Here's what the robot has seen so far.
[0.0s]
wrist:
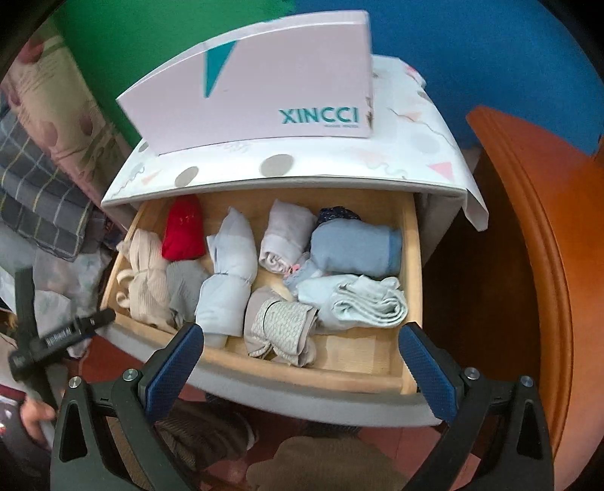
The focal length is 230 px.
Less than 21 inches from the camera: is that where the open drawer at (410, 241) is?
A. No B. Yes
B. Yes
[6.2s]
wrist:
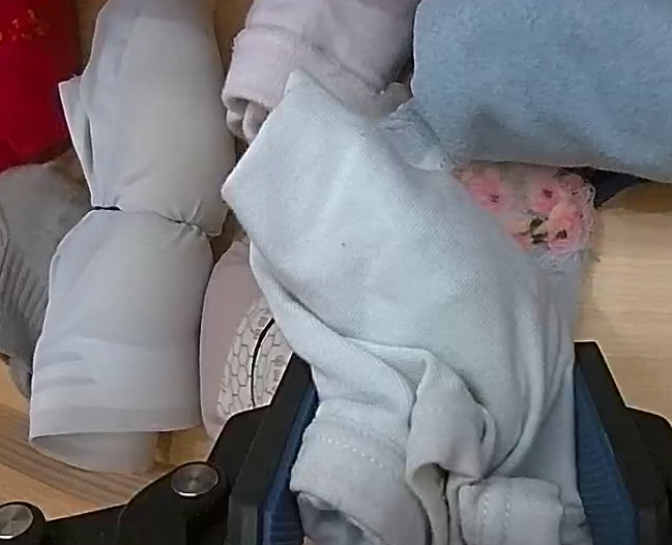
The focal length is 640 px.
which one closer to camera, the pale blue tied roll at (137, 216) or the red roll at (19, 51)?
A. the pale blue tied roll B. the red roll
A. the pale blue tied roll
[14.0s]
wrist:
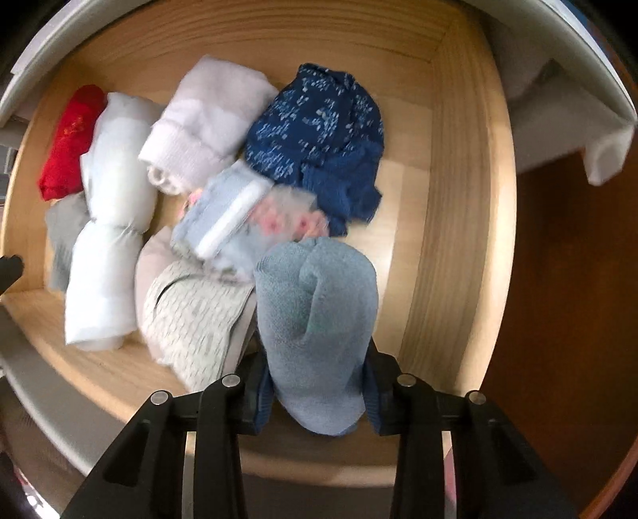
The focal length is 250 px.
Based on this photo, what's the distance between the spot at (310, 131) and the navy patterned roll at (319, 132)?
0.2 inches.
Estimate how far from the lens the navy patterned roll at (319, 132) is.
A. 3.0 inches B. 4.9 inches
B. 4.9 inches
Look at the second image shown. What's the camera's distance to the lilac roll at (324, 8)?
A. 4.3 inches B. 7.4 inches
B. 7.4 inches
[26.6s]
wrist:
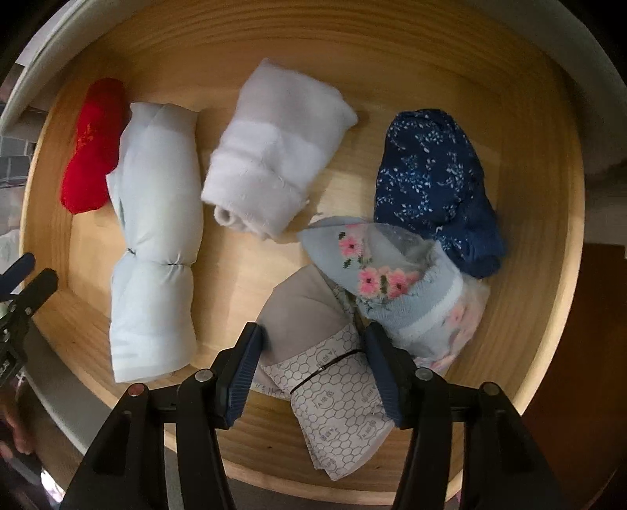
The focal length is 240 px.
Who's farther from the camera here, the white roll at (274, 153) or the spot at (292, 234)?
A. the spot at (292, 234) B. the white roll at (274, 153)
A. the spot at (292, 234)
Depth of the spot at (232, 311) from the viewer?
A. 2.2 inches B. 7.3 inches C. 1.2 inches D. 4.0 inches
B. 7.3 inches
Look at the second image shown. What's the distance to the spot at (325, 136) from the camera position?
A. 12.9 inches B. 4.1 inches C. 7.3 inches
B. 4.1 inches
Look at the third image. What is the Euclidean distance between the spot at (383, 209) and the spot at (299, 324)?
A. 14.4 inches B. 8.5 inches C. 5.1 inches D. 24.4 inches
C. 5.1 inches
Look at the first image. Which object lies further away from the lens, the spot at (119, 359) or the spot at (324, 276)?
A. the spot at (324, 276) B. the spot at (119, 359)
B. the spot at (119, 359)
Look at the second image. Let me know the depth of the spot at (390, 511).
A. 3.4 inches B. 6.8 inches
A. 3.4 inches
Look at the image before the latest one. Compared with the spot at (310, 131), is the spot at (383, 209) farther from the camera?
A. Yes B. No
A. Yes
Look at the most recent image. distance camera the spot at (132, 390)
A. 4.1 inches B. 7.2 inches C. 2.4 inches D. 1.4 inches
C. 2.4 inches
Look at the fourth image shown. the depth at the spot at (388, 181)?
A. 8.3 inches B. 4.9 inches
B. 4.9 inches
